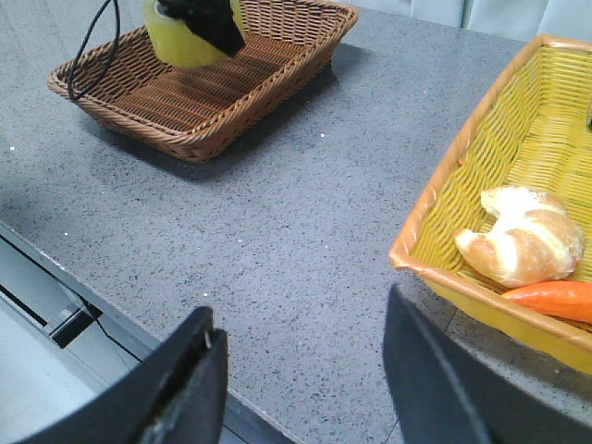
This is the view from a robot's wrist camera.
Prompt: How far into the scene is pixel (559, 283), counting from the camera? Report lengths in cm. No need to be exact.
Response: ~32 cm

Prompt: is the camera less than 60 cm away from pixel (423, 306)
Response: yes

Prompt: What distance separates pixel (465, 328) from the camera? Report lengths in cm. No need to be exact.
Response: ~34 cm

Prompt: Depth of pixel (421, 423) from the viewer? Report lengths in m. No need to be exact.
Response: ~0.09 m

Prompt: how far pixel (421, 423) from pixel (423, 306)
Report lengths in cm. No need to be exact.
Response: ~29 cm

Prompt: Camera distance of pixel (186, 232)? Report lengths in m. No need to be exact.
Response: ~0.43 m

